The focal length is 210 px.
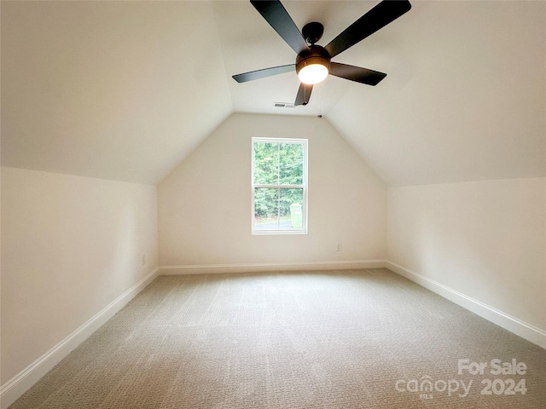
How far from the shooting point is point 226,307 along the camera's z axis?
2.25 m

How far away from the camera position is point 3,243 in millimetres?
1174

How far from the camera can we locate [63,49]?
1.00m

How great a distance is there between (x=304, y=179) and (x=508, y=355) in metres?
2.69

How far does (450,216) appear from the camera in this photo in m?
2.43

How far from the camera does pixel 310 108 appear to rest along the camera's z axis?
3043 millimetres

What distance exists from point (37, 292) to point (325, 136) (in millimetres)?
3509

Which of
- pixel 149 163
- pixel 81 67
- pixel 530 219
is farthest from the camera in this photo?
pixel 149 163

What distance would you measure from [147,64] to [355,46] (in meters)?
1.58

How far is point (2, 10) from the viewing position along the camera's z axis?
0.77 meters

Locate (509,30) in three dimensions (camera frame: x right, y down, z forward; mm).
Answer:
(1297, -956, 1174)

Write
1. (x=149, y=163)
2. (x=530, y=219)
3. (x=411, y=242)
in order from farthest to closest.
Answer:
(x=411, y=242), (x=149, y=163), (x=530, y=219)

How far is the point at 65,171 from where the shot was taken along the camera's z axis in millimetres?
1574

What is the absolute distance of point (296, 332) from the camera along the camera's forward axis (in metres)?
1.82

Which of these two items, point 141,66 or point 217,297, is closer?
point 141,66

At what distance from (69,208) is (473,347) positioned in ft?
10.7

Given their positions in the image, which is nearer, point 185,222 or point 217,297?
point 217,297

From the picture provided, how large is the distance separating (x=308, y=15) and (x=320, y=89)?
3.25ft

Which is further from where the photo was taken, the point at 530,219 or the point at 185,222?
the point at 185,222

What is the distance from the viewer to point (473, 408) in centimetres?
117

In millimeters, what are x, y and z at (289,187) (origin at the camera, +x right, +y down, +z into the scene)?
(268, -281, 3447)

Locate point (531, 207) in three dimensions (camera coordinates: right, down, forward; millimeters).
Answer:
(2073, 24, 1715)

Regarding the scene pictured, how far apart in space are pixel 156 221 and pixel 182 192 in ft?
1.84
